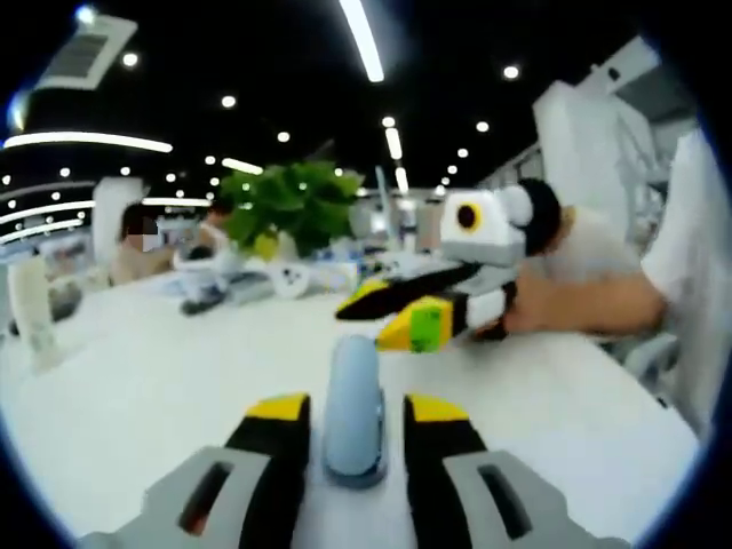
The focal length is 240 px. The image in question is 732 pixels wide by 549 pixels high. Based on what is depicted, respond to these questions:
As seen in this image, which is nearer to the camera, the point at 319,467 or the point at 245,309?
the point at 319,467

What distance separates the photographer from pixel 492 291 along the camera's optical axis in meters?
0.156

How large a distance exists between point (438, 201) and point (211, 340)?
235.60 inches

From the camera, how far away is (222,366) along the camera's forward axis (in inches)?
7.14

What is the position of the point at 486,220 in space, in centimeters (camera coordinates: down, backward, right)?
(-5.4, -18.3, 10.5)

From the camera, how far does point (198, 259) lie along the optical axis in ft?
2.555

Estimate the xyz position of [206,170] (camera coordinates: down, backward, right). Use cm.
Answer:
(-252.1, -418.7, -349.0)

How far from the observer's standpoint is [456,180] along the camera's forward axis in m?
5.351

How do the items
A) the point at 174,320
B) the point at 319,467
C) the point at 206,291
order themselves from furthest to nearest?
1. the point at 206,291
2. the point at 174,320
3. the point at 319,467

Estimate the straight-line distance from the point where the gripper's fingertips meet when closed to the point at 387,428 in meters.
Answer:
0.036

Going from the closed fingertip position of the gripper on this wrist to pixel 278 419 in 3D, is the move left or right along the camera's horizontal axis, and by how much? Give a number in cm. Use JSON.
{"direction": "left", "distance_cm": 3.0}

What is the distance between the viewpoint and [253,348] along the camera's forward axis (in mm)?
222

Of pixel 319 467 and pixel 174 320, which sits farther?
pixel 174 320

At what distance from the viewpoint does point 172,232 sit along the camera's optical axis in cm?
419.9

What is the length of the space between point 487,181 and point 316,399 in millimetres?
6663

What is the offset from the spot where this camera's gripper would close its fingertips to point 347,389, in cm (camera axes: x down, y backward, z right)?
(-0.8, 3.2, -0.4)

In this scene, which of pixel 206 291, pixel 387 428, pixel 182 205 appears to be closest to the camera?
pixel 387 428

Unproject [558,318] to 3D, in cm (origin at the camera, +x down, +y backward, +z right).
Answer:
(3.8, -20.7, 21.9)

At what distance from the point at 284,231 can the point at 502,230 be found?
37.4cm

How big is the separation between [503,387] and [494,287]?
7.5 cm

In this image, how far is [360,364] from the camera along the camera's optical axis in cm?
10.2

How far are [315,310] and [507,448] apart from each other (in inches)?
11.53

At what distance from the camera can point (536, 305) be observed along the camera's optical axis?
0.211m

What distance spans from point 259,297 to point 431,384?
0.343 metres

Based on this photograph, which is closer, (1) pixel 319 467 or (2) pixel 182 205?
(1) pixel 319 467

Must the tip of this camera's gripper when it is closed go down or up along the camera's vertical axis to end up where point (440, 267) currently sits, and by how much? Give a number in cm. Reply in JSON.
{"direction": "up", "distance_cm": 6.6}

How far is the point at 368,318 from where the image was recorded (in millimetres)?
188
